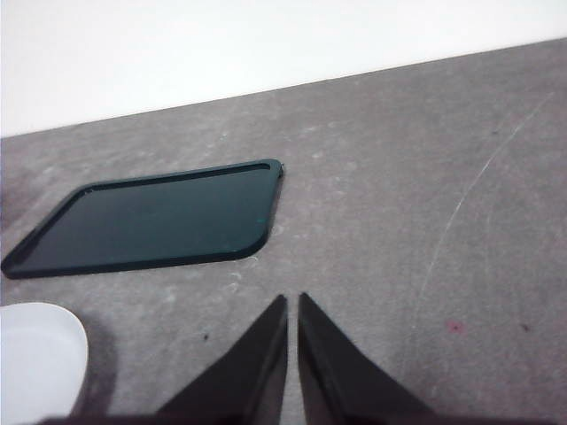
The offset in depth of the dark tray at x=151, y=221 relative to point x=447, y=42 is -224mm.
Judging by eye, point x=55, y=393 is 252mm from the camera.
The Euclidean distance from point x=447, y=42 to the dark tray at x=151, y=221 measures 525mm.
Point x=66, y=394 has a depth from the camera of 248mm.
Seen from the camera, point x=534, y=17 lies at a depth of 597mm.
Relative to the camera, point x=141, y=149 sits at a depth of 591mm.
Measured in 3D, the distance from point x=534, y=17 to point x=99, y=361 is 711mm.
